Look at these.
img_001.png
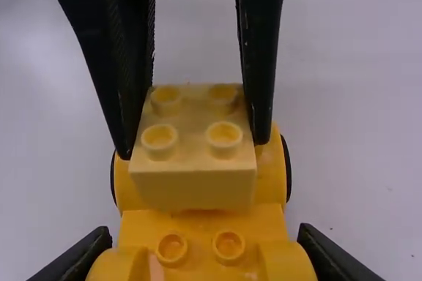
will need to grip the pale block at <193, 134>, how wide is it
0.033 meters

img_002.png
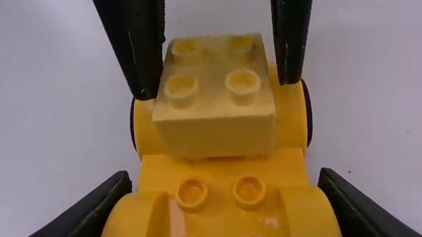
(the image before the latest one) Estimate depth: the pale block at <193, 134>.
0.082 meters

